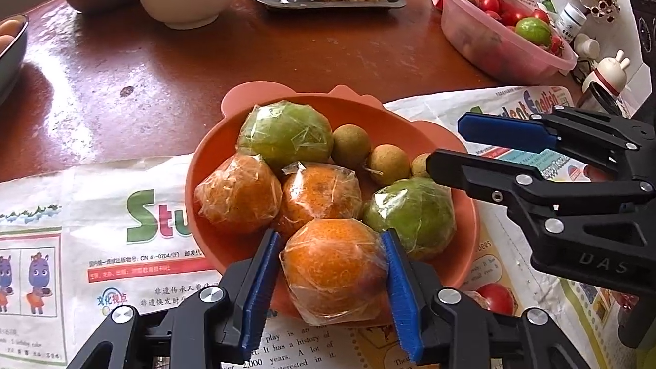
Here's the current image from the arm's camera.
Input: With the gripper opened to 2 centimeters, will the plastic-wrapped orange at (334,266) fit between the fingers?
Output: No
